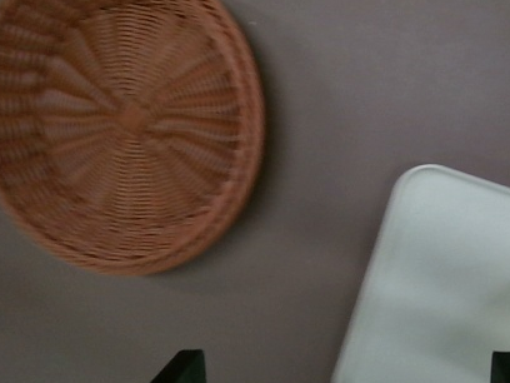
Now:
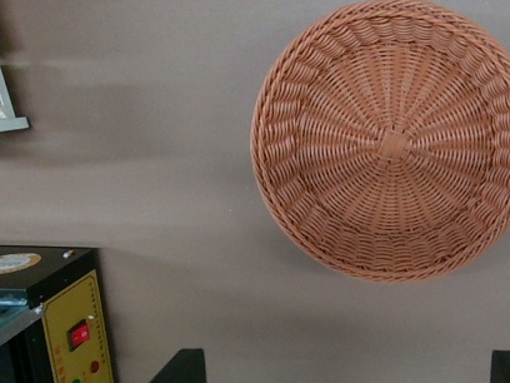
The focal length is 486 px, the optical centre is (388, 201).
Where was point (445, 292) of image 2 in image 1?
[156, 304]
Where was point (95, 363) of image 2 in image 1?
out of view
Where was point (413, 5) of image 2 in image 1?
out of view
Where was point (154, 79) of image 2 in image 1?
out of view
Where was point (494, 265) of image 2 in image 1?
[214, 294]
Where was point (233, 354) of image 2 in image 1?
out of view
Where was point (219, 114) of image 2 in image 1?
out of view
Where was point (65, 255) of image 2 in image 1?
out of view
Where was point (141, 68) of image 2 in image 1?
out of view
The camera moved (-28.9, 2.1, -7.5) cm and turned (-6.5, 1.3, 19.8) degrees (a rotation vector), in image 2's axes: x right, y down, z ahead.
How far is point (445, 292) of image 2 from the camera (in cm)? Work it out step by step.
Match in image 1: (156, 304)
Lens distortion: small
Corrected for the turn = (156, 304) rotated by (6.5, -1.3, -19.8) degrees = (188, 322)
Parallax in x = 188 − 445 = -257 px
Pixels from centre = 188 − 388 = -200 px
Depth = (focal length × move right − pixels from centre × move ahead) / parallax = (486 × (-28.9) − (-200) × (-7.5)) / (-257) = (-14045.4 − 1500) / (-257) = -15545.4 / (-257) = 60.5 cm
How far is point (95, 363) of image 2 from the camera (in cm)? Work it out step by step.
Match in image 1: out of view, so can't triangulate
Depth by eye ≈ 59.6 cm
